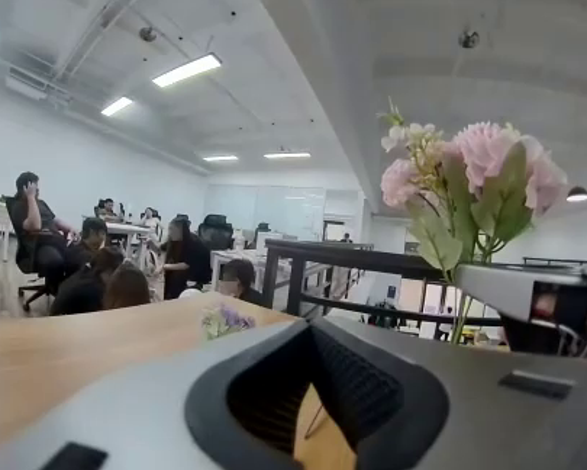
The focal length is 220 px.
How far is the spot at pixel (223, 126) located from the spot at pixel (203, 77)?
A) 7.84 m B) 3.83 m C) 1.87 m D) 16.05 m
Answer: C
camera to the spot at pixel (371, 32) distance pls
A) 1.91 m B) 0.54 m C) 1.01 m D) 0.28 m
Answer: A
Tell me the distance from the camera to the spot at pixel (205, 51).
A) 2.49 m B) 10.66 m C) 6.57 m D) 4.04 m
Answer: A
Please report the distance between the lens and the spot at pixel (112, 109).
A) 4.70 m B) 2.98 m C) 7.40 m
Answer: B
